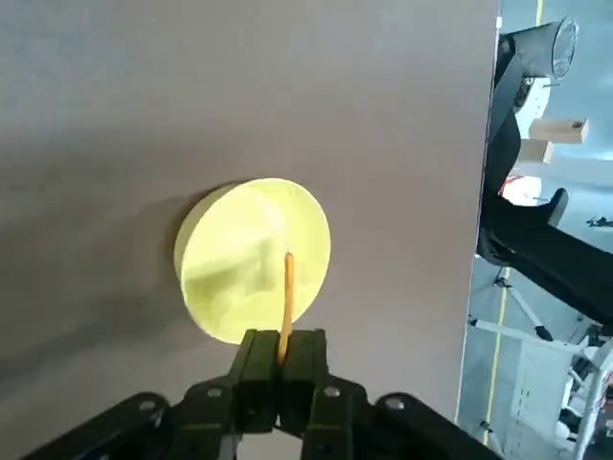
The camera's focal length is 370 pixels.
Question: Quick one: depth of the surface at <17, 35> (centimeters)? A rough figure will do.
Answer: Close to 18 centimeters.

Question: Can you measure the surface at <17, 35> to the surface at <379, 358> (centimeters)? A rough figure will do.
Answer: It comes to 44 centimeters.

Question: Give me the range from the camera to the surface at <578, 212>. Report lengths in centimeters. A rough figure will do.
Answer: About 248 centimeters.

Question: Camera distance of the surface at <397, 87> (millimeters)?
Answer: 363 millimeters from the camera.

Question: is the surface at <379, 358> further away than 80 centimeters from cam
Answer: No.

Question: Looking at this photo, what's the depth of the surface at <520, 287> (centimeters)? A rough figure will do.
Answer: I'd estimate 265 centimeters.

